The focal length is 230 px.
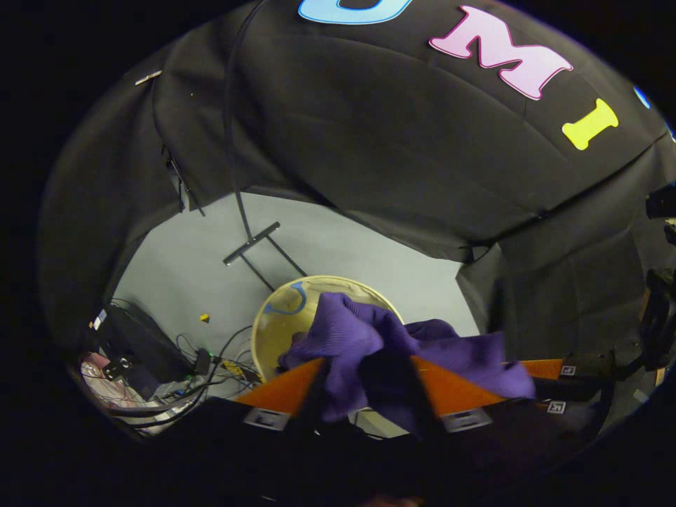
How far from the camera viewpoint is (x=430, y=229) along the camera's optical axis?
1044mm

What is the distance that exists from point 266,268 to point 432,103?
1.046 m

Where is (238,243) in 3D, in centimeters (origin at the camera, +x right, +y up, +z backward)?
(-52.5, 5.7, -110.1)

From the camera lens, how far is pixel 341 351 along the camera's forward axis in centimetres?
13.5

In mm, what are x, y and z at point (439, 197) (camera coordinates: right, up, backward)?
(404, 261, -815)

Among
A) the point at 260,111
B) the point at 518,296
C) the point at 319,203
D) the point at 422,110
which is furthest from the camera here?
the point at 319,203

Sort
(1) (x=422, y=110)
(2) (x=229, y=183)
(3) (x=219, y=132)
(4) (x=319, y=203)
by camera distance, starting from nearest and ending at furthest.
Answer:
(1) (x=422, y=110) < (3) (x=219, y=132) < (2) (x=229, y=183) < (4) (x=319, y=203)

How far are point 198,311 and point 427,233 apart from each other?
4.109 feet

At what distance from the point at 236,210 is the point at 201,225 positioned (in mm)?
226

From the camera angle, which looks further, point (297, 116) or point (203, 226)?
point (203, 226)

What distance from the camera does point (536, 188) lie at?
589 mm

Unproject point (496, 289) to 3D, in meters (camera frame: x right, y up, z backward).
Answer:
(0.826, -0.214, -0.956)

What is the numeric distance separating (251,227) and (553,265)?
1478 mm

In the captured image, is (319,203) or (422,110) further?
(319,203)

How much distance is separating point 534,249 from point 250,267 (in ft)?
4.554

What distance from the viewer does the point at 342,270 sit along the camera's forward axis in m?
1.158

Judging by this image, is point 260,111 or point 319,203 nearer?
point 260,111

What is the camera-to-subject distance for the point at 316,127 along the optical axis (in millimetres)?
625

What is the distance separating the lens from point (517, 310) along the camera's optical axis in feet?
2.533

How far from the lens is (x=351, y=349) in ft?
0.449

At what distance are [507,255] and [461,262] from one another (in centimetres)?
34.3

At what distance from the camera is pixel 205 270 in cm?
102.2

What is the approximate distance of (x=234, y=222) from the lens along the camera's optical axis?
113.3 centimetres
